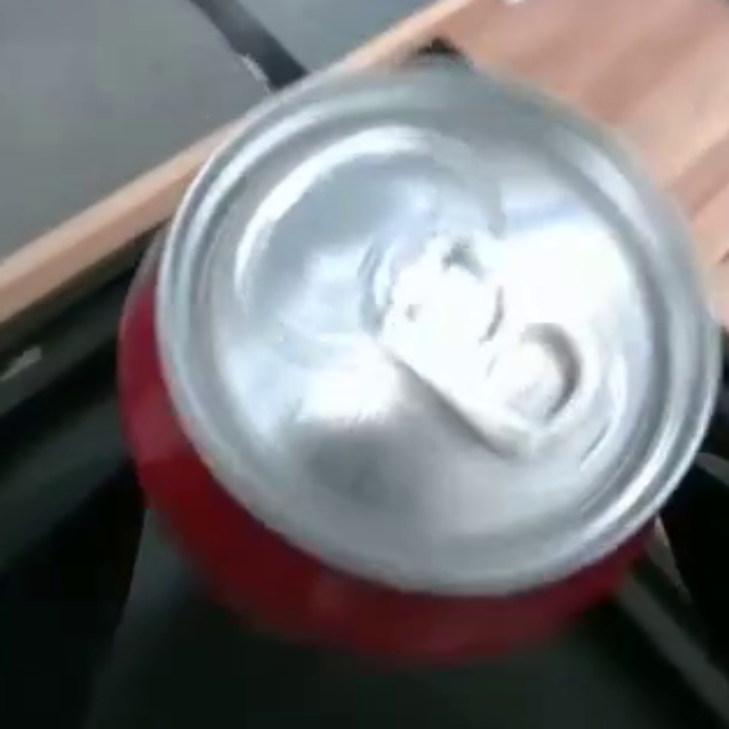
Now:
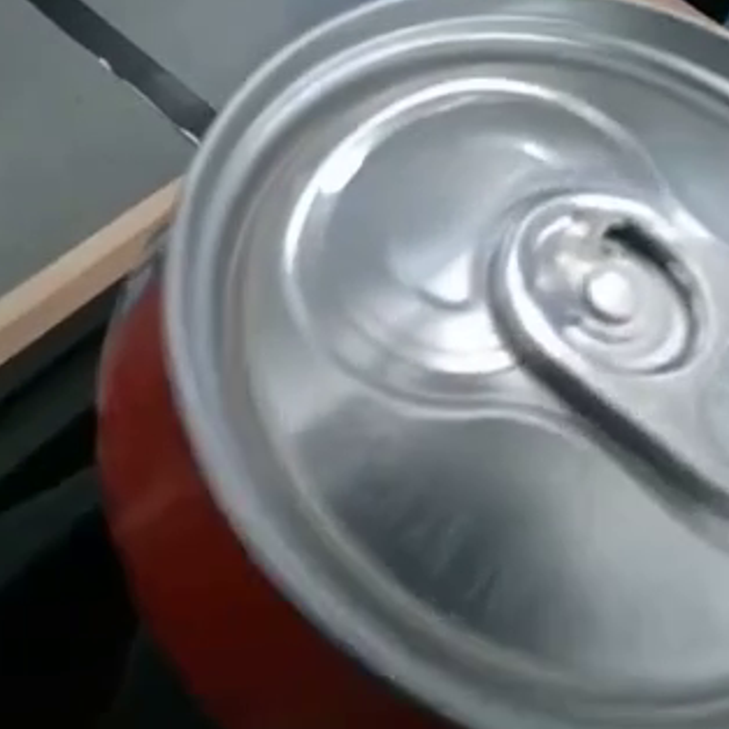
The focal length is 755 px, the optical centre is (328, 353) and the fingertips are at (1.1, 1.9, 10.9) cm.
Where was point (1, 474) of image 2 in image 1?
[48, 380]
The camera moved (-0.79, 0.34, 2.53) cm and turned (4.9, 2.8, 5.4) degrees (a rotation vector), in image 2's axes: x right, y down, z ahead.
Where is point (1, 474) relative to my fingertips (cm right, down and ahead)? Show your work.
Same point in image 1: (48, 380)
Lens distortion: small
Without the rotation = (48, 380) rotated by (-4.9, -2.8, -5.4) degrees = (10, 475)
Disparity in x = 10 - 1 = 9 px, too small to triangulate
Estimated depth ~ 14.1 cm
Right of the camera = (x - centre x) * depth / focal length = (1 - 328) * 14.1 / 755 = -6.1 cm
Down from the camera = (y - centre y) * depth / focal length = (474 - 353) * 14.1 / 755 = 2.3 cm
Offset = (right, down, depth) - fingertips = (-6.1, 2.3, 14.1) - (1.1, 1.9, 10.9) = (-7.2, 0.4, 3.2) cm
Would closing now pinch that exact spot? no
